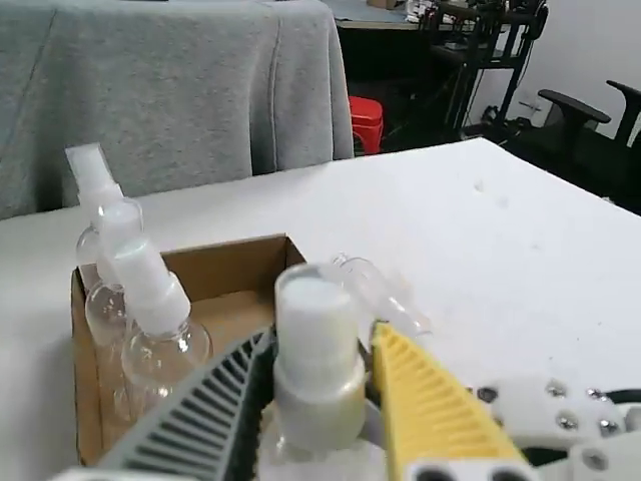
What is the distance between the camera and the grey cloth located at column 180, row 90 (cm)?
51.4
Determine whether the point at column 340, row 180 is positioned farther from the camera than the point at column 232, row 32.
Yes.
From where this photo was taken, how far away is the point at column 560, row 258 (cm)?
51.9
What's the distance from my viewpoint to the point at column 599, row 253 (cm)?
53.2
